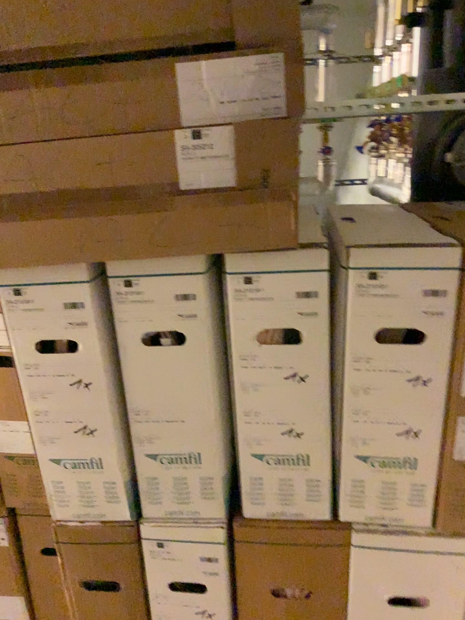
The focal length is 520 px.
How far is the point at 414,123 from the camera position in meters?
1.64

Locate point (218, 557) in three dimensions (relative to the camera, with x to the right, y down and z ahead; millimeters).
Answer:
(-31, 579, 1176)

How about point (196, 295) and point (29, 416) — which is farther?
point (29, 416)

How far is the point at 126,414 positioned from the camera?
1123 mm

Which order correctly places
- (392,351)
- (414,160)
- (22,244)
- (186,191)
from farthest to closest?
1. (414,160)
2. (392,351)
3. (22,244)
4. (186,191)

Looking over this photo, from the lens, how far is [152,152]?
34.3 inches

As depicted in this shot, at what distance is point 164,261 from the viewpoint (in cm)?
97

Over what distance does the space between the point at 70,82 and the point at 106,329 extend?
18.2 inches

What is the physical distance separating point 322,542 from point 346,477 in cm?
17

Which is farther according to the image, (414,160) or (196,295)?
(414,160)

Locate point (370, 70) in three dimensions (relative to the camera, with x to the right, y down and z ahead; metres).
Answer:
(0.84, -1.41, 3.12)

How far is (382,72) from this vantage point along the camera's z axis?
9.97 ft

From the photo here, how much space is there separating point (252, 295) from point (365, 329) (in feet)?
0.76

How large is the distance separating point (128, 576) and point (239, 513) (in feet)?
1.02

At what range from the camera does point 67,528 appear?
3.91 feet

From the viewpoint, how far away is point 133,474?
1.16 metres

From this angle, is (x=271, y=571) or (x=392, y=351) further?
(x=271, y=571)

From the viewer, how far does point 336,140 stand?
3227 millimetres

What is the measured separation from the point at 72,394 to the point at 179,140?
578mm

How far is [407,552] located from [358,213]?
0.74 metres

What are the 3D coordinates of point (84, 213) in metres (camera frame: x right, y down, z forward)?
(-0.26, -0.16, 0.91)

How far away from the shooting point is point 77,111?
2.84 feet

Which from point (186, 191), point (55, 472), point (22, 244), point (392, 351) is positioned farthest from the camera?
point (55, 472)
